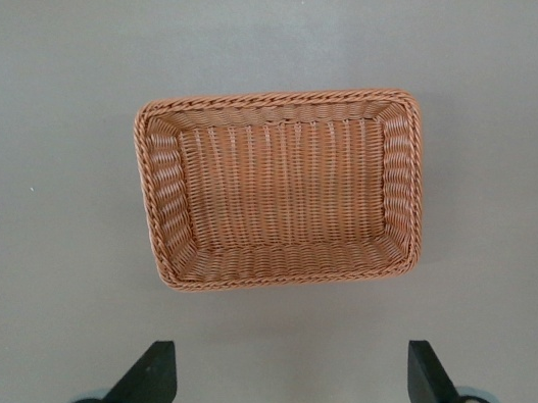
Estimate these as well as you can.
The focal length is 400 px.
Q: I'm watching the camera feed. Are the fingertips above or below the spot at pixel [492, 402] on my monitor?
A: In the picture, the fingertips are above the spot at pixel [492, 402].
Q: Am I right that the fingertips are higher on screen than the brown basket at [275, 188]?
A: No.
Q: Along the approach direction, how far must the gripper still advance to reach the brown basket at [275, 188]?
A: 15.2 inches ahead.
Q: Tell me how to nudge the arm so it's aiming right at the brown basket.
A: 1.9 inches left and 1.8 inches up, then it's aligned.
